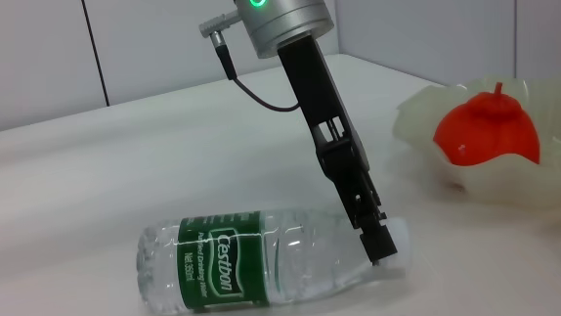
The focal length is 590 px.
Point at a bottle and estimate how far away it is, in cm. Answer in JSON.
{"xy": [268, 256], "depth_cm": 39.0}
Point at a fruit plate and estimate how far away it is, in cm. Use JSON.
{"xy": [509, 178], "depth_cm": 44.8}
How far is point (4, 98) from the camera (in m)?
0.869
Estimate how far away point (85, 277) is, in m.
0.467
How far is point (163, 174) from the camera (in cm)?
63.6
